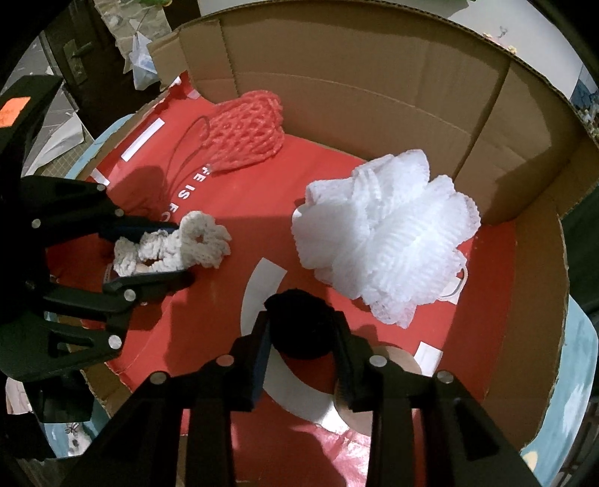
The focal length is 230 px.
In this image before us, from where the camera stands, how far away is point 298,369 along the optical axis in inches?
4.87

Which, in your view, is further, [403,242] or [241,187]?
[241,187]

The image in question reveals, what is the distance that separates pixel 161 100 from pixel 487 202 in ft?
1.033

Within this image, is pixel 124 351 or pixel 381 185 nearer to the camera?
pixel 381 185

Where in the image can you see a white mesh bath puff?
[382, 232]

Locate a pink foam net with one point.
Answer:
(246, 131)

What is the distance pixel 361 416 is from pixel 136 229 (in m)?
0.180

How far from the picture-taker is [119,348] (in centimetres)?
8.0

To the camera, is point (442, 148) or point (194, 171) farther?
point (194, 171)

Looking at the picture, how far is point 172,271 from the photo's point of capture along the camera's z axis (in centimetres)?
13.2

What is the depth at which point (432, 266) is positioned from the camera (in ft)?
0.287

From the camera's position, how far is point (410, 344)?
0.411 feet

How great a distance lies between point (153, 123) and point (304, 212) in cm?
20.5

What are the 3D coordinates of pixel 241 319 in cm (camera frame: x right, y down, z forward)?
(-3.6, 3.7, 13.6)

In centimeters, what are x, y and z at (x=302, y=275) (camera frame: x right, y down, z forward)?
(0.2, 1.0, 14.6)

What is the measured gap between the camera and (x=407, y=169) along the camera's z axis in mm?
93

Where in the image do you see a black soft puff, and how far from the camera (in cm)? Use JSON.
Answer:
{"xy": [299, 322], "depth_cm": 11.2}

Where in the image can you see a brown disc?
(397,360)

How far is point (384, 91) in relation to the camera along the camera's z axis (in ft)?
0.381

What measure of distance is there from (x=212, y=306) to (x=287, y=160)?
5.24 inches

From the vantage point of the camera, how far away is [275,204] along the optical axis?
0.168 metres
